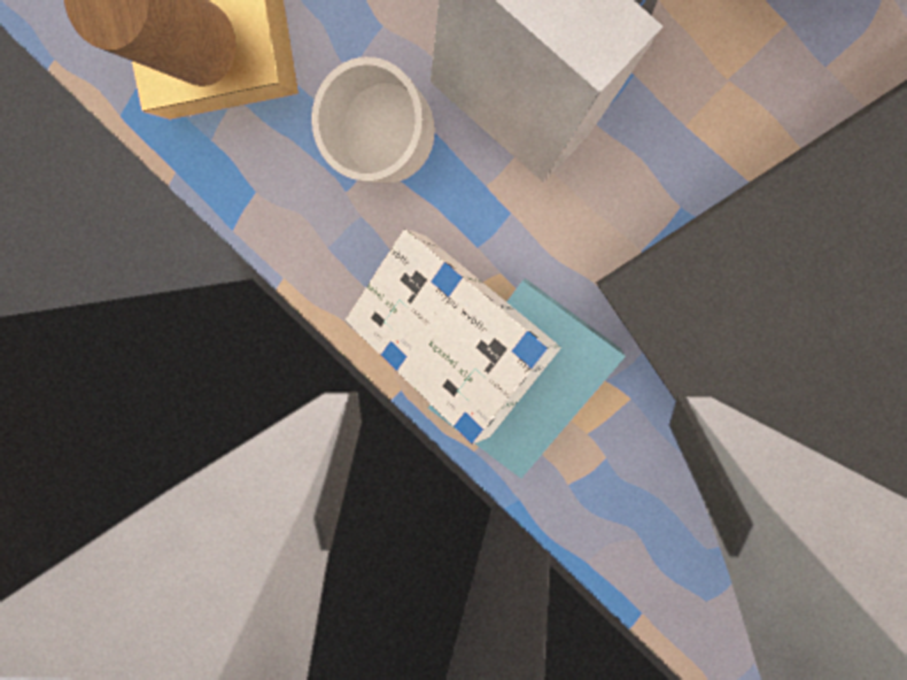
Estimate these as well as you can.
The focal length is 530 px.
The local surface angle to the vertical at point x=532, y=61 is 27 degrees.
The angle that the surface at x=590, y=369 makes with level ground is 0 degrees.
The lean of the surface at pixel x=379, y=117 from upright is 90 degrees.
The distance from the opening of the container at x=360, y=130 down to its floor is 27 millimeters.
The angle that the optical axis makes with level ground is 74 degrees.
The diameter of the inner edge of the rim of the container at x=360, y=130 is 48 millimeters.
